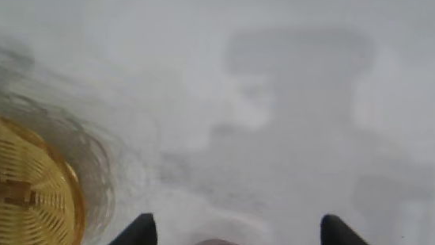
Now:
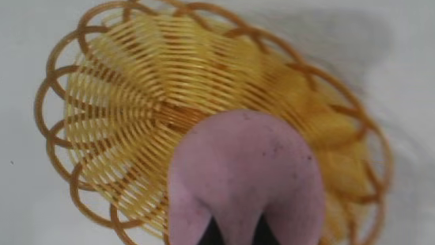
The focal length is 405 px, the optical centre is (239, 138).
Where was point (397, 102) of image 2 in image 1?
[116, 125]
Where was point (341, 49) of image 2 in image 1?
[65, 94]
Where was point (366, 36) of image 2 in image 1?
[80, 80]
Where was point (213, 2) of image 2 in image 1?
out of view
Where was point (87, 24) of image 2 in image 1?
out of view
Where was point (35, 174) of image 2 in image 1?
out of view
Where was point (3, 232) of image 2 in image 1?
out of view
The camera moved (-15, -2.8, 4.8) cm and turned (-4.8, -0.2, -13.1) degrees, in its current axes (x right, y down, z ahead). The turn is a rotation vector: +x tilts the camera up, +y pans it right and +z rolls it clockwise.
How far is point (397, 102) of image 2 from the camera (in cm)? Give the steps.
Match in image 1: (116, 125)
Lens distortion: small
Corrected for the turn = (116, 125) rotated by (4.8, 0.2, 13.1) degrees = (126, 63)
Shift in x = 126 − 397 = -271 px
Pixels from centre = 126 − 239 = -113 px
Depth = (focal length × move right − pixels from centre × move ahead) / shift = (405 × (-15) − (-113) × 4.8) / (-271) = (-6075 − (-542.4)) / (-271) = -5532.6 / (-271) = 20.4 cm
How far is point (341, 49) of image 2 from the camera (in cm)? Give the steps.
Match in image 1: (65, 94)
Lens distortion: small
Corrected for the turn = (65, 94) rotated by (4.8, 0.2, 13.1) degrees = (82, 21)
Shift in x = 82 − 341 = -259 px
Pixels from centre = 82 − 239 = -157 px
Depth = (focal length × move right − pixels from centre × move ahead) / shift = (405 × (-15) − (-157) × 4.8) / (-259) = (-6075 − (-753.6)) / (-259) = -5321.4 / (-259) = 20.5 cm
